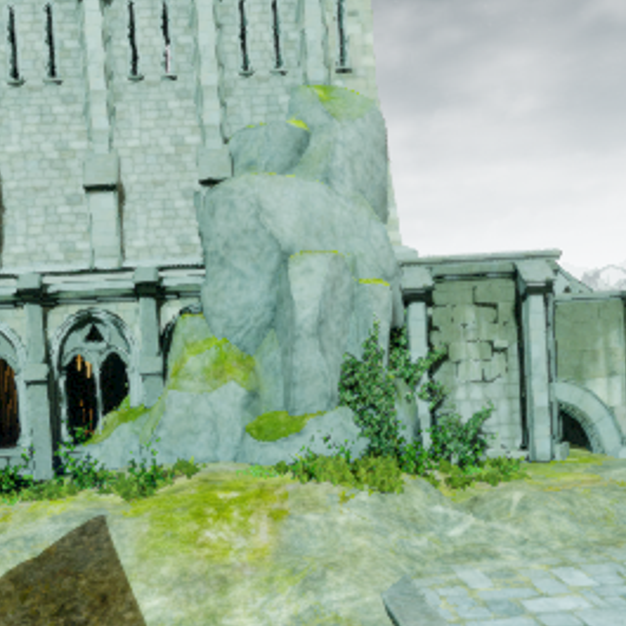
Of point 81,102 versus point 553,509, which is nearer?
point 553,509

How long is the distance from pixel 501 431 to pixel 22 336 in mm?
14184

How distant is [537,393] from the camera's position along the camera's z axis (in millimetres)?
22505

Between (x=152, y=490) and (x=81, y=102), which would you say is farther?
(x=81, y=102)

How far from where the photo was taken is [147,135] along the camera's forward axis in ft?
71.1

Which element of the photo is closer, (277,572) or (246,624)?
(246,624)

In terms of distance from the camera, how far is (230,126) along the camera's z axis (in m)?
22.1

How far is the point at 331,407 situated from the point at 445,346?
4789mm

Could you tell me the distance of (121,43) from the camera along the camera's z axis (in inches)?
854

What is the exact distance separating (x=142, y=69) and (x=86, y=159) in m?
3.13

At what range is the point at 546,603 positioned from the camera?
12.4 m

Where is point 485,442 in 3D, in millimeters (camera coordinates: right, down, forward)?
(4888, 3811, 22389)

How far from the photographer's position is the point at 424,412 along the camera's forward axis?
2197 centimetres

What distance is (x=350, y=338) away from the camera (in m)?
19.9

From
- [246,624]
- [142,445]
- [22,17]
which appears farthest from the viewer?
[22,17]

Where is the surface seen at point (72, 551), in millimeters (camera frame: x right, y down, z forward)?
(-4750, 4678, 14206)

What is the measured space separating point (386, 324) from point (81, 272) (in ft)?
28.0

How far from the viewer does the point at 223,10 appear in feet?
72.7

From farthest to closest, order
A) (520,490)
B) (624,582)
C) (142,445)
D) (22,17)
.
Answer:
(22,17)
(142,445)
(520,490)
(624,582)

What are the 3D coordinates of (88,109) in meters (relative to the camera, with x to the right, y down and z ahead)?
(-6.51, -5.80, 21.40)

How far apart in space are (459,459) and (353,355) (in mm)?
4972

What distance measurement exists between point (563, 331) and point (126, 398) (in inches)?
526

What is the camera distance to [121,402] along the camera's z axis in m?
22.9
